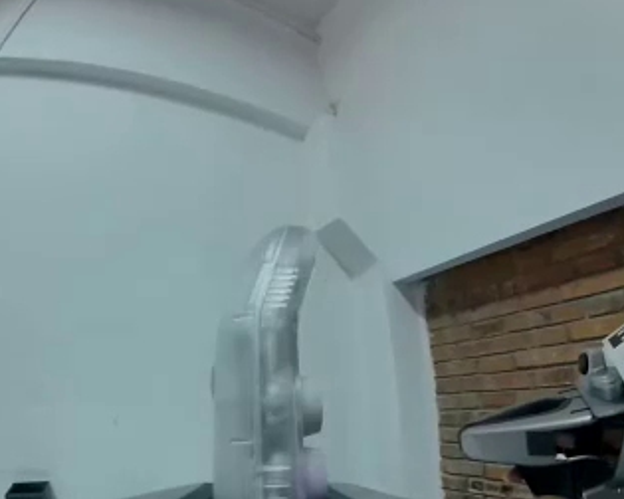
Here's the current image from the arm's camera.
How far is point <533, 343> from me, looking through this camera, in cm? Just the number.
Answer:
89.6
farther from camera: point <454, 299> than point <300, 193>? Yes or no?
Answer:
no
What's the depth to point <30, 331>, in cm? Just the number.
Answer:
54.3
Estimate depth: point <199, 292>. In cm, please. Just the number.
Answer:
87.8
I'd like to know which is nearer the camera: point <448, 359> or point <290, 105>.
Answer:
point <448, 359>
